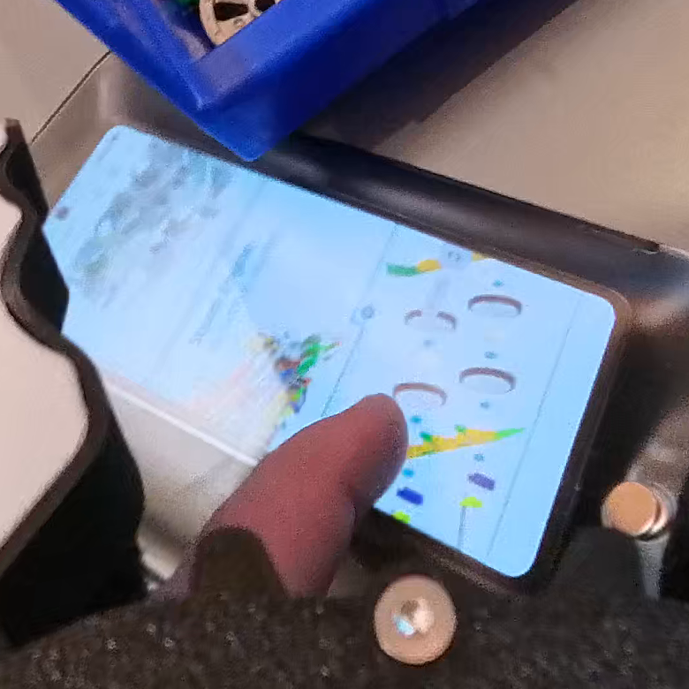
distance the point at (518, 513) and the point at (31, 503)
Answer in m. Use a full sentence.
Answer: The point at (518, 513) and the point at (31, 503) sit about 0.102 metres from each other.
What's the 3D distance the point at (686, 478) to the point at (445, 446)? Answer in m. Use a full sentence.
Answer: The direct distance between the point at (686, 478) and the point at (445, 446) works out to 0.048 metres.
Which has more distance from the camera: the point at (31, 503) or the point at (518, 513)? Use a full sentence.
Answer: Of the point at (518, 513) and the point at (31, 503), the more remote from the camera is the point at (518, 513).
Estimate the camera's range to the point at (445, 446). Answer in m. Use a full sentence.
Answer: The point at (445, 446) lies at roughly 0.157 metres from the camera.
How far is the point at (368, 480) away from the point at (593, 129)? Answer in m. Use a full sentence.
Answer: Measured in 3D, the distance from the point at (368, 480) to the point at (593, 129) is 0.106 metres.
Looking at this photo, would you say the point at (686, 478) is nearer to the camera than the point at (593, 129)? Write 1 for yes and 0 for no.
Answer: 1
